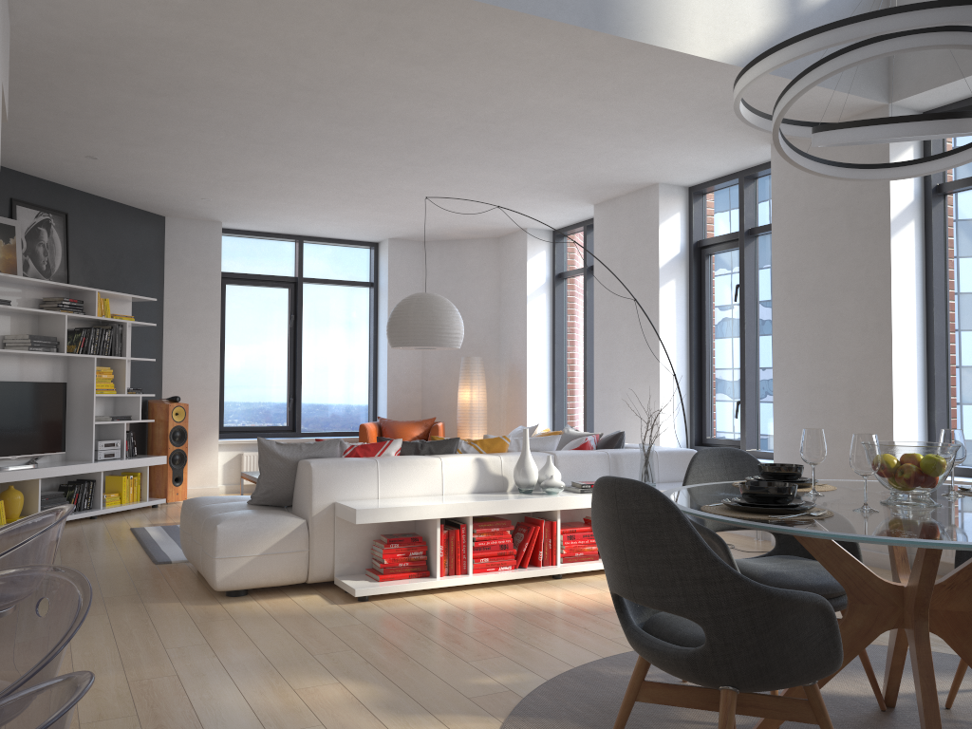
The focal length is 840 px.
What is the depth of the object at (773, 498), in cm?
240.7
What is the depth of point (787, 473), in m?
3.044
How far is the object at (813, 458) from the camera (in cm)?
279.4
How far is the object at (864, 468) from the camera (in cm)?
240.6
